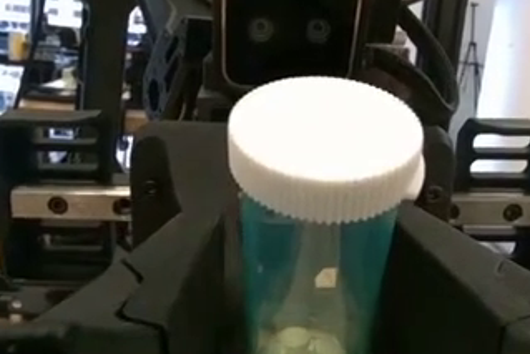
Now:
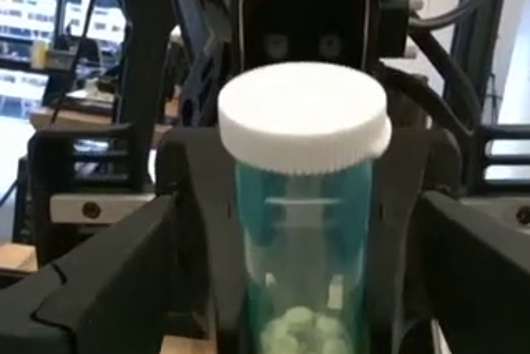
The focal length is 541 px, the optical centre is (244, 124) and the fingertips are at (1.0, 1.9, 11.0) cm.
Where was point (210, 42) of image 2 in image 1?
[172, 19]
